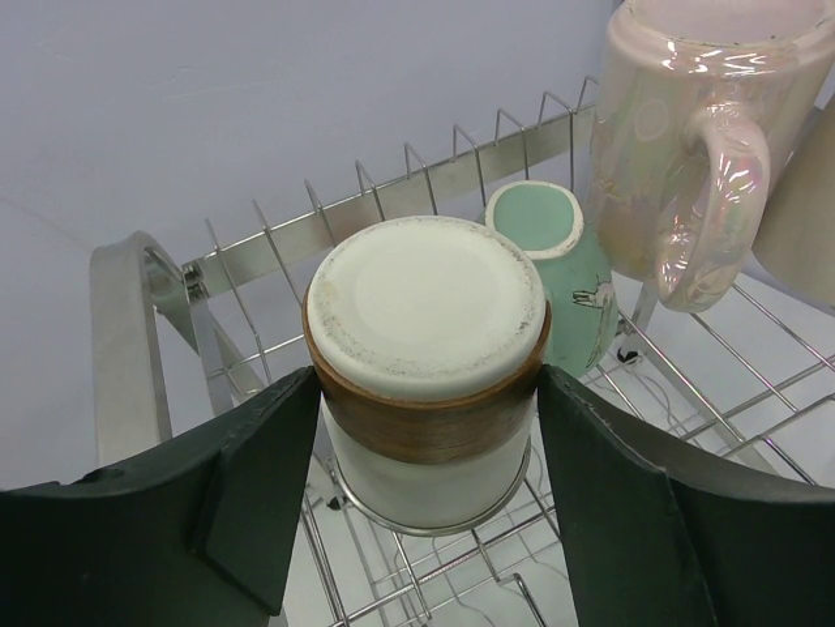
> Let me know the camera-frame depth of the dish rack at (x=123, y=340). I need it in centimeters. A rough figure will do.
18 cm or so.
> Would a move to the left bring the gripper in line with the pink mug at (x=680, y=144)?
No.
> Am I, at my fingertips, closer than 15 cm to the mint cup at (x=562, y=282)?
Yes.
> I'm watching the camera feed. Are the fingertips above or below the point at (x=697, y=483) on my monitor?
In the picture, the fingertips are above the point at (x=697, y=483).
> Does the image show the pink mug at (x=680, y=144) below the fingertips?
No.
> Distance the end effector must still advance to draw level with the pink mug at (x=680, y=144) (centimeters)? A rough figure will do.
Looks like 10 cm.
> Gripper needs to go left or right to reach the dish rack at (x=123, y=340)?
Left, judging by the image.
